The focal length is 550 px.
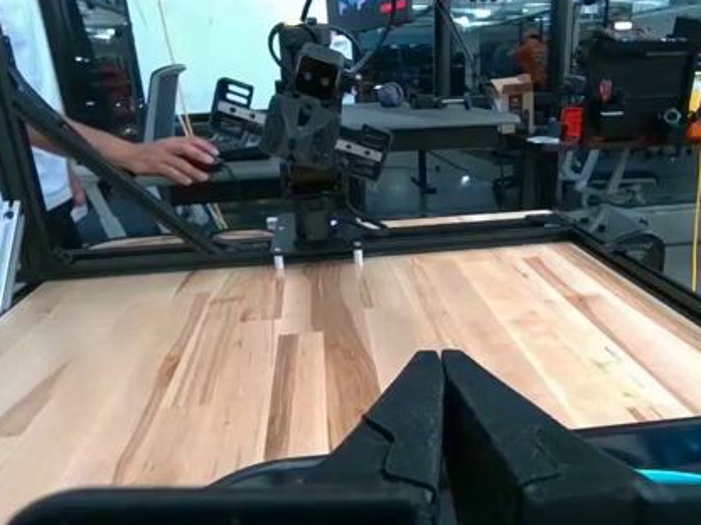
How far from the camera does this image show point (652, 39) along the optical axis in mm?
2229

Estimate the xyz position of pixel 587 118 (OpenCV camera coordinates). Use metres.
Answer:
(1.060, -0.643, 2.378)

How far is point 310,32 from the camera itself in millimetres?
614

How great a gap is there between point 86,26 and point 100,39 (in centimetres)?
10.4

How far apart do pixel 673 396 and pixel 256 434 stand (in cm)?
31.9

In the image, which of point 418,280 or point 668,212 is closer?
point 418,280

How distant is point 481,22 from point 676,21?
1.446m

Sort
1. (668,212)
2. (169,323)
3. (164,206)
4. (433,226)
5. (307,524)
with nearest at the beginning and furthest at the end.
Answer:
(307,524)
(169,323)
(164,206)
(433,226)
(668,212)

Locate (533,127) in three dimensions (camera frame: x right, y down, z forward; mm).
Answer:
(939, -692, 2745)

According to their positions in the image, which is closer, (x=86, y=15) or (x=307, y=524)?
(x=307, y=524)

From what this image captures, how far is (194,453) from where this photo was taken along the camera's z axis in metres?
0.385

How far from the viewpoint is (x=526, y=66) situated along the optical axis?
3423 mm

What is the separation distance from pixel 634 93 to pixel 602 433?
237.1 centimetres

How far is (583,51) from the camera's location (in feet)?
7.634

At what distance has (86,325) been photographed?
0.606 metres

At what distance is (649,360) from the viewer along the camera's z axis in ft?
1.492

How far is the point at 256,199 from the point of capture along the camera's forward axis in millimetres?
1140

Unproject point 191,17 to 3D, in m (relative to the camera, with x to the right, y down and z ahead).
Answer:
(-0.942, -1.462, 3.377)

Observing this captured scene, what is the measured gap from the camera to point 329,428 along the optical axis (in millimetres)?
399

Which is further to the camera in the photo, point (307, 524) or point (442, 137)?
point (442, 137)

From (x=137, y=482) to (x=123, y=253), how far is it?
49.8 cm

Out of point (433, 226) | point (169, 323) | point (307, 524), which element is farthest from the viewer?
point (433, 226)

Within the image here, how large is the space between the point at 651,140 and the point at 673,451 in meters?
2.391
